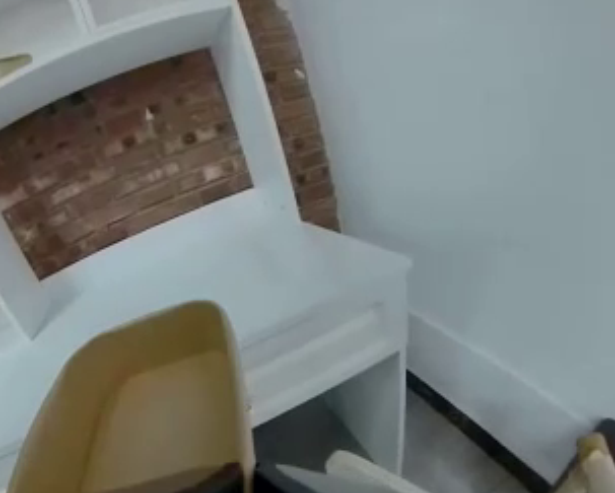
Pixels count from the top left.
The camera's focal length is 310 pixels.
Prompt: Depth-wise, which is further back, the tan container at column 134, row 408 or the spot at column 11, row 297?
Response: spot at column 11, row 297

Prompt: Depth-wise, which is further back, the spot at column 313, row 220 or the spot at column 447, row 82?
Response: spot at column 313, row 220

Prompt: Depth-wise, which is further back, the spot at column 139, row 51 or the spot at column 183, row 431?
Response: spot at column 139, row 51

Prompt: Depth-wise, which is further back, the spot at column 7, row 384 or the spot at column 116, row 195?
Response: spot at column 116, row 195

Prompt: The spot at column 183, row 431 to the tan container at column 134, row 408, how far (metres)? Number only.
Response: 0.044

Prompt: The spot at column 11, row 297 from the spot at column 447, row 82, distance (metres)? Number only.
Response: 1.088

